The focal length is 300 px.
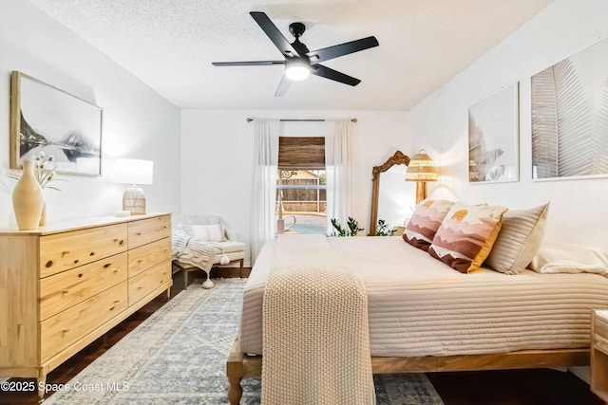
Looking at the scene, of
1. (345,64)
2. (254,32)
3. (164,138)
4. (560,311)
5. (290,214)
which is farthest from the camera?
(290,214)

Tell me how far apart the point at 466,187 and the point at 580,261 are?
1465mm

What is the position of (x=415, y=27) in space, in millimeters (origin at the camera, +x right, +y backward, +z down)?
(848, -2252, -1335)

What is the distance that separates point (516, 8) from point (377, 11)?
0.95 metres

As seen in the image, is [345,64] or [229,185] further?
[229,185]

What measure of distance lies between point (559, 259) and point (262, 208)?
3494 mm

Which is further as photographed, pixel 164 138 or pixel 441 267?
pixel 164 138

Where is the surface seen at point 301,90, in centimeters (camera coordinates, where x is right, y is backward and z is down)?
(-3, -365, -138)

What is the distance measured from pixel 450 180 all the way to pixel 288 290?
2.72 meters

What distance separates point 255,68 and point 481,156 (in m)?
2.35

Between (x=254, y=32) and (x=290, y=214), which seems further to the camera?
(x=290, y=214)

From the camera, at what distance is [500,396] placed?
168 centimetres

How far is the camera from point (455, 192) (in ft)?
10.7

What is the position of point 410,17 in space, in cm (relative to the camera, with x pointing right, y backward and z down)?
(77, -213, -133)

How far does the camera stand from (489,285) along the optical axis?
1.50 meters

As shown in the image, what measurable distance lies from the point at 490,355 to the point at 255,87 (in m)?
3.36

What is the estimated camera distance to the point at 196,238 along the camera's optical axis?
396 cm

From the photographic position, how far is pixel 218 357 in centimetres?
204

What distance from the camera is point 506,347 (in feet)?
4.84

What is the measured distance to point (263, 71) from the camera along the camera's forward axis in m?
3.09

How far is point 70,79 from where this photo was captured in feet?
7.75

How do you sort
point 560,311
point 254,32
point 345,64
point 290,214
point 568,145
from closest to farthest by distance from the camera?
1. point 560,311
2. point 568,145
3. point 254,32
4. point 345,64
5. point 290,214

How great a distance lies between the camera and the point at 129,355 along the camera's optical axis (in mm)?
2070
